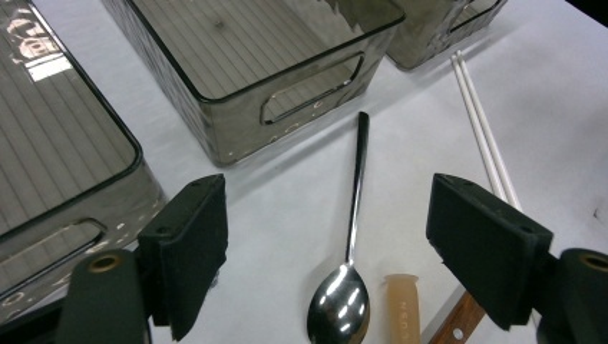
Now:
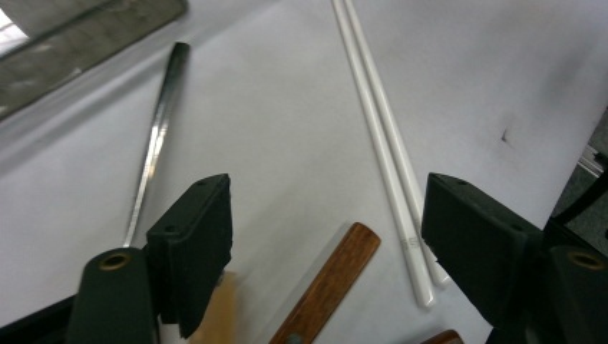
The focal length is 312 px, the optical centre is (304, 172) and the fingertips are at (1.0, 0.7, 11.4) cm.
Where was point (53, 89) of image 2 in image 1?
[285, 134]
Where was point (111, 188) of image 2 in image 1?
[324, 207]
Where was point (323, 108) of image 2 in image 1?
[460, 172]
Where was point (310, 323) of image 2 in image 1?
[467, 324]
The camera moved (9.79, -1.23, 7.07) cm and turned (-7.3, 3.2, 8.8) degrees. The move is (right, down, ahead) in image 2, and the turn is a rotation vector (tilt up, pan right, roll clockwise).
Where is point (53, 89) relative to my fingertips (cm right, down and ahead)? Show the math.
Same point in image 1: (285, 134)
Lens distortion: small
Without the rotation = (285, 134) rotated by (7.3, -3.2, -8.8) degrees = (258, 97)
Shift in x = 258 − 53 = 205 px
Pixels from centre = 258 − 304 = -46 px
Depth = (focal length × move right − pixels from centre × move ahead) / shift = (312 × 9.79 − (-46) × 7.07) / 205 = (3054.48 − (-325.22)) / 205 = 3379.7 / 205 = 16.5 cm
Right of the camera = (x − centre x) × depth / focal length = (53 − 304) × 16.5 / 312 = -13.3 cm
Down from the camera = (y − centre y) × depth / focal length = (89 − 172) × 16.5 / 312 = -4.4 cm
Offset = (right, down, depth) − fingertips = (-13.3, -4.4, 16.5) − (1.0, 0.7, 11.4) = (-14.3, -5.1, 5.1) cm
Is that point where the fingertips would close? no
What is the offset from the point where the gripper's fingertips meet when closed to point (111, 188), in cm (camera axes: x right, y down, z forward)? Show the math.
Same point in image 1: (324, 207)
Lens distortion: small
Without the rotation = (324, 207) rotated by (7.3, -3.2, -8.8) degrees = (309, 165)
Shift in x = 309 − 111 = 198 px
Pixels from centre = 309 − 304 = 5 px
Depth = (focal length × move right − pixels from centre × move ahead) / shift = (312 × 9.79 − 5 × 7.07) / 198 = (3054.48 − 35.35) / 198 = 3019.13 / 198 = 15.2 cm
Right of the camera = (x − centre x) × depth / focal length = (111 − 304) × 15.2 / 312 = -9.4 cm
Down from the camera = (y − centre y) × depth / focal length = (188 − 172) × 15.2 / 312 = 0.8 cm
Offset = (right, down, depth) − fingertips = (-9.4, 0.8, 15.2) − (1.0, 0.7, 11.4) = (-10.4, 0.1, 3.8) cm
Is that point where the fingertips would close? no
